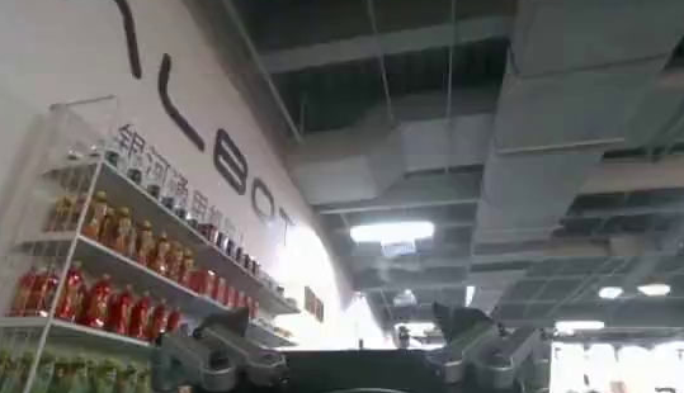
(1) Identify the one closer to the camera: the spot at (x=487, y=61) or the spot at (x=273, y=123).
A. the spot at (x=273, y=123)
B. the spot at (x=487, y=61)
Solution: B.
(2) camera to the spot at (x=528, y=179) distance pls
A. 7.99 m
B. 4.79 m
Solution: B.
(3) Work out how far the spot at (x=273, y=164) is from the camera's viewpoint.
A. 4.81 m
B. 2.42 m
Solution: A.
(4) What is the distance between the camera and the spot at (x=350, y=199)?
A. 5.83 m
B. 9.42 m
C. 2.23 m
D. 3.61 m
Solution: A.
